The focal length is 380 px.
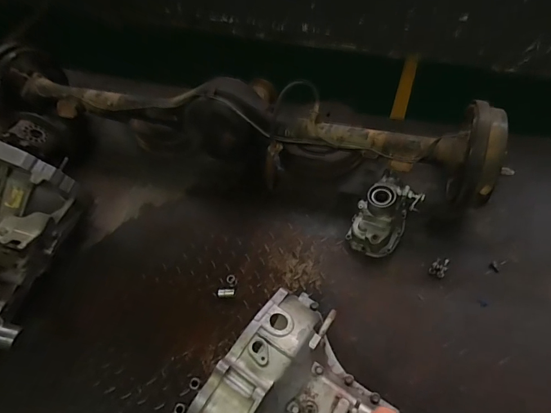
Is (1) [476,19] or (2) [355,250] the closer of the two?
(2) [355,250]

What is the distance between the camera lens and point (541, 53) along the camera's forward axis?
6.841ft

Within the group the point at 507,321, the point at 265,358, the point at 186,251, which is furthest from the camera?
the point at 186,251

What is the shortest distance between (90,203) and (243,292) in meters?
0.495

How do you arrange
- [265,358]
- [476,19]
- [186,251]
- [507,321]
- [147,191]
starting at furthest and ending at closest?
[476,19], [147,191], [186,251], [507,321], [265,358]

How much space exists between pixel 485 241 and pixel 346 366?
462 mm

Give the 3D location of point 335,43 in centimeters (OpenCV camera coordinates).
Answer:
(39.9, -108.7, 253.5)

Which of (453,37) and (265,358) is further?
(453,37)

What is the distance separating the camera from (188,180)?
45.89 inches

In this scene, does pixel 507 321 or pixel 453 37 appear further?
pixel 453 37

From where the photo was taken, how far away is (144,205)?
113.0 centimetres

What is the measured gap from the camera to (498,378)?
0.757m

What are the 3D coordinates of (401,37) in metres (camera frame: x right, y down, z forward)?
(0.769, -1.036, 2.294)

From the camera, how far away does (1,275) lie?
0.834 metres

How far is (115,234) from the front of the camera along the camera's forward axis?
1.096m

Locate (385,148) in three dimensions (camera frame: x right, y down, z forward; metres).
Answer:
(0.274, -0.145, 0.938)

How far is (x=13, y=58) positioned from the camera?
113.0cm

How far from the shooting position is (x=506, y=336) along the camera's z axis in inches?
31.72

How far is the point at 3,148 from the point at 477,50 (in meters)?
2.333

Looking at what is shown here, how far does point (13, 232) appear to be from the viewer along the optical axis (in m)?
0.834

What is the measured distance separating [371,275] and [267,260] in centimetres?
26.6

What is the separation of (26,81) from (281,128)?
2.389 ft

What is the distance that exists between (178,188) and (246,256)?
0.321 metres
